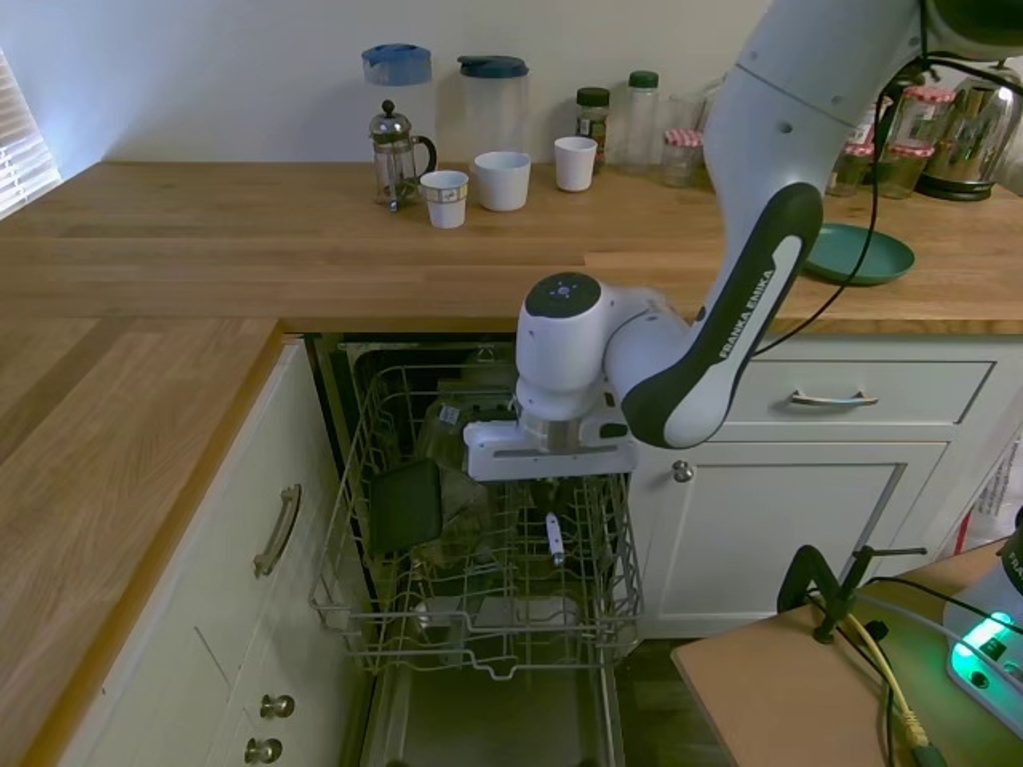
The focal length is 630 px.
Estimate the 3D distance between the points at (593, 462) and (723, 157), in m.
0.368
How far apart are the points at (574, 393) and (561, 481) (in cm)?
17.3
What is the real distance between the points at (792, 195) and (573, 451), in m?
0.360
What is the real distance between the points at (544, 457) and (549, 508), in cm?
10.6
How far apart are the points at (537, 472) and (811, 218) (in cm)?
39.8
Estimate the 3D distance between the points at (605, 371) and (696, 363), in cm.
12.0
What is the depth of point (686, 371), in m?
0.524
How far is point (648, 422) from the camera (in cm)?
54.7
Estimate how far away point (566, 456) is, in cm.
72.2
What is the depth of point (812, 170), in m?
0.468
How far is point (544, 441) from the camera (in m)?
0.669
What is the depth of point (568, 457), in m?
0.724
